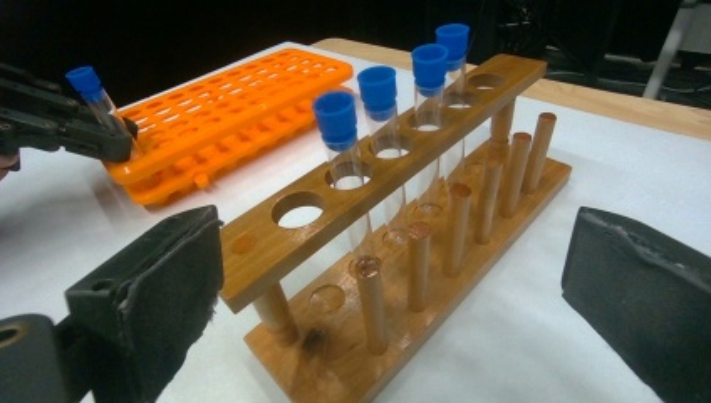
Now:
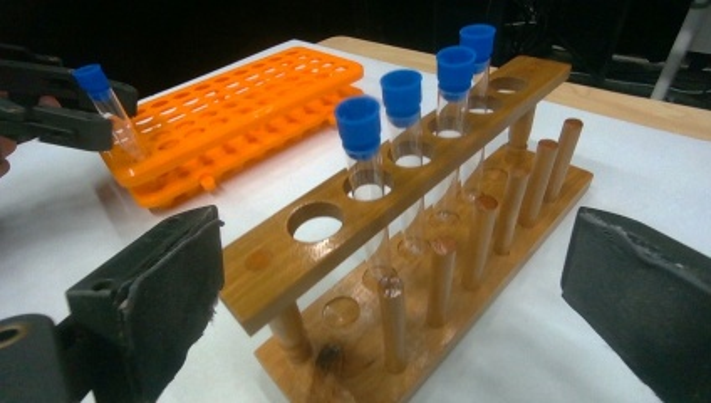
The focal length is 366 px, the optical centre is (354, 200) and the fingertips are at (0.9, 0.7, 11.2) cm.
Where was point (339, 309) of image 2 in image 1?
[325, 297]
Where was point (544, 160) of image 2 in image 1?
[518, 152]
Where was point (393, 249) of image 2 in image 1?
[377, 240]
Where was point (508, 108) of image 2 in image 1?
[485, 103]
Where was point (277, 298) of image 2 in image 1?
[260, 277]
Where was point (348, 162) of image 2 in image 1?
[328, 155]
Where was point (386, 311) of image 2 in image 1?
[363, 292]
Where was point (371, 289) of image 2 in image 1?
[355, 277]
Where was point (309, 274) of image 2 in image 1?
[290, 256]
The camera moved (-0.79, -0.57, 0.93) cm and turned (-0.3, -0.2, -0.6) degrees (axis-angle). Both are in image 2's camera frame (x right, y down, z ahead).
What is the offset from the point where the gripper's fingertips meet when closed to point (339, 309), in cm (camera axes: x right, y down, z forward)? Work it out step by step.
Same point in image 1: (325, 297)
Lens distortion: small
Without the rotation = (325, 297) rotated by (0.3, 0.2, 0.6) degrees = (325, 295)
Parallax in x = 325 - 339 = -14 px
Pixels from centre = 325 - 354 = -29 px
Depth = (focal length * move right - pixels from centre * move ahead) / parallax = (366 * (-0.79) - (-29) * 0.93) / (-14) = (-289.14 - (-26.97)) / (-14) = -262.17 / (-14) = 18.7 cm
Right of the camera = (x - centre x) * depth / focal length = (339 - 354) * 18.7 / 366 = -0.8 cm
Down from the camera = (y - centre y) * depth / focal length = (309 - 200) * 18.7 / 366 = 5.6 cm
From the fingertips = (right, down, depth) - fingertips = (-0.8, 5.6, 18.7) - (0.9, 0.7, 11.2) = (-1.7, 4.9, 7.5) cm
Between the fingers? no
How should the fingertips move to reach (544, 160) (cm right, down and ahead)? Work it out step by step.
Same point in image 1: (518, 152)
Lens distortion: small
Without the rotation = (518, 152) rotated by (0.3, 0.2, 0.6) degrees = (520, 152)
Parallax in x = 520 - 544 = -24 px
Pixels from centre = 520 - 354 = 166 px
Depth = (focal length * move right - pixels from centre * move ahead) / parallax = (366 * (-0.79) - 166 * 0.93) / (-24) = (-289.14 - 154.38) / (-24) = -443.52 / (-24) = 18.5 cm
Right of the camera = (x - centre x) * depth / focal length = (544 - 354) * 18.5 / 366 = 9.6 cm
Down from the camera = (y - centre y) * depth / focal length = (160 - 200) * 18.5 / 366 = -2.0 cm
From the fingertips = (right, down, depth) - fingertips = (9.6, -2.0, 18.5) - (0.9, 0.7, 11.2) = (8.7, -2.7, 7.3) cm
Between the fingers? no
